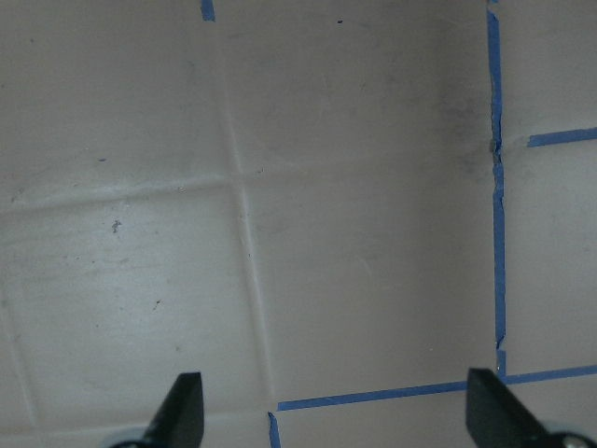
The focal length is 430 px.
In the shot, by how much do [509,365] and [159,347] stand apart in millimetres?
354

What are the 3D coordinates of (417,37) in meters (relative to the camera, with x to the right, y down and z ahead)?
(0.100, -0.160, 0.372)

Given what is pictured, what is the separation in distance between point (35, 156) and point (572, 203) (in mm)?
495

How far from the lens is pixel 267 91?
0.381 metres

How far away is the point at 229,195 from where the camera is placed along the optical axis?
401 mm

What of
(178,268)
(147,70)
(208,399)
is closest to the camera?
(147,70)

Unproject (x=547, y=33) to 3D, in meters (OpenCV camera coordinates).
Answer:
(0.212, -0.164, 0.371)

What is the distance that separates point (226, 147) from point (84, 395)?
29.5cm

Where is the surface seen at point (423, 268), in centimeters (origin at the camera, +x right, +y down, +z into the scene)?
(11.8, 4.3, 41.7)

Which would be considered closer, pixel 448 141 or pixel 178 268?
pixel 448 141

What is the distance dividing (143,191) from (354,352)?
0.843ft

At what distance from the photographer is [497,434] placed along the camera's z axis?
0.122 meters

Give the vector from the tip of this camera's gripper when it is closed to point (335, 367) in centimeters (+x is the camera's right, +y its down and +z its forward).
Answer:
(2.4, 8.7, 28.0)

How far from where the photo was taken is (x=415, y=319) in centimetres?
42.9

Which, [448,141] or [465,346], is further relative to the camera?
[465,346]

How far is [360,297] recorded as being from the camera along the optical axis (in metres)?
0.423

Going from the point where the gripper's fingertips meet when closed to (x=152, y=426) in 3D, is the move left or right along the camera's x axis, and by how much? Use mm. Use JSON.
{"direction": "left", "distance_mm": 50}

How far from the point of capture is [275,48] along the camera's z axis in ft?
1.223

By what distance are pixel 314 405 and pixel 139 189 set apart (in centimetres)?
27.9

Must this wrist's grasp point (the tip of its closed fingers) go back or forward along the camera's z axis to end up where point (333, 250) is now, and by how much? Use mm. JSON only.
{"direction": "forward", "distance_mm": 253}

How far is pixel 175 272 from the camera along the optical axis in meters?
0.417

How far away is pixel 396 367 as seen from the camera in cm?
44.0

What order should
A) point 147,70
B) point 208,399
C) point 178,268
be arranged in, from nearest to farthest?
point 147,70 → point 178,268 → point 208,399

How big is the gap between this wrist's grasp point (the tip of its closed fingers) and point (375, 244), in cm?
26.1

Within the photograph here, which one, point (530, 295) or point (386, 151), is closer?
point (386, 151)

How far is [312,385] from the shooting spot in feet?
1.458

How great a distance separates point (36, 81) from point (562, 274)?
516 millimetres
